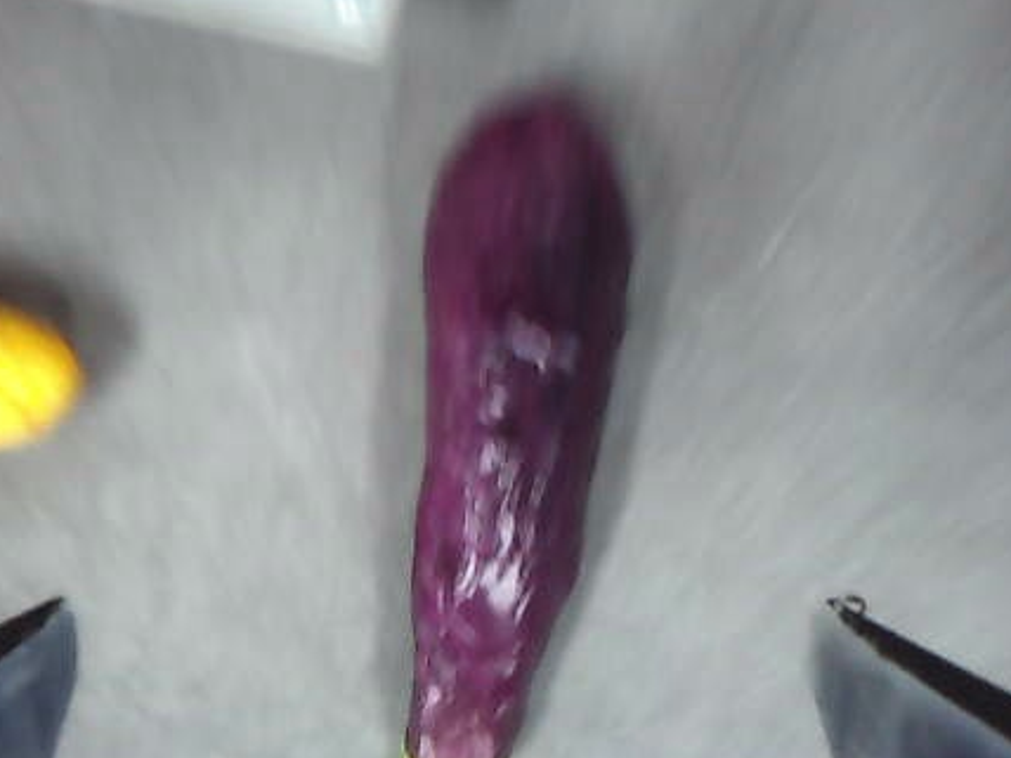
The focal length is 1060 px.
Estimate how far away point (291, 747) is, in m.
0.27
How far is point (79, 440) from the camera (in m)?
0.28
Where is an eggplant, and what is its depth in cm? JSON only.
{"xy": [527, 234], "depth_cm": 21.6}
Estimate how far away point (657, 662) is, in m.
0.25
